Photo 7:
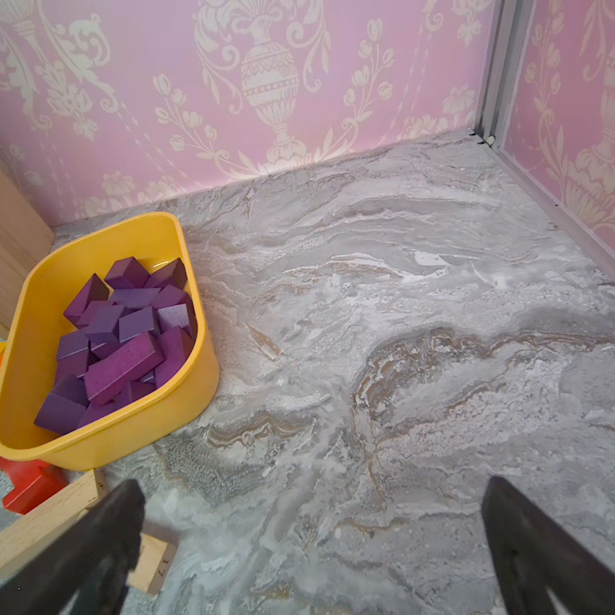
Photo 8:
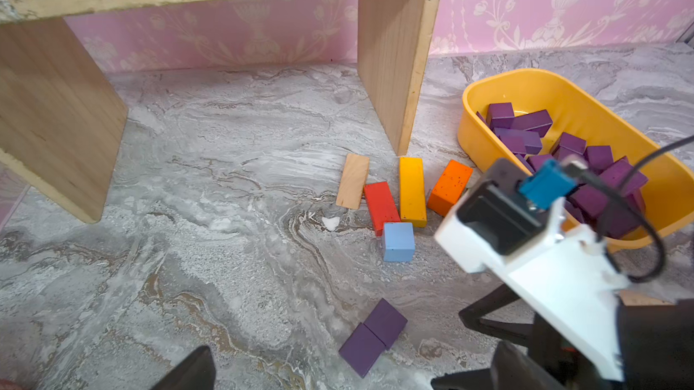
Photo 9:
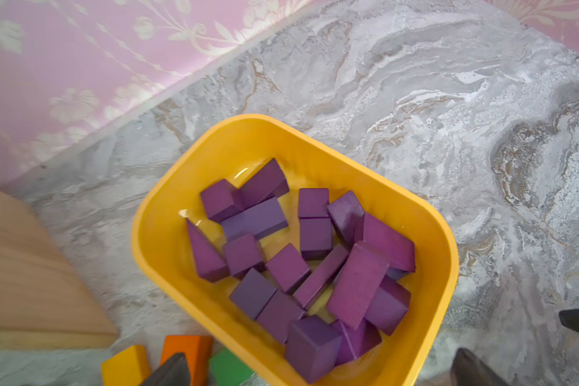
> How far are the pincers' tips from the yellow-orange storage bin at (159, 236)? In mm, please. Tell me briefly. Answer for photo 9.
That's about 205 mm.
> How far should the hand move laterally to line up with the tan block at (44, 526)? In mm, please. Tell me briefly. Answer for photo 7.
186 mm left.
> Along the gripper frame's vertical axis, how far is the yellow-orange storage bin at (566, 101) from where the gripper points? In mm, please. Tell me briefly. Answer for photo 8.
Approximately 21 mm up.
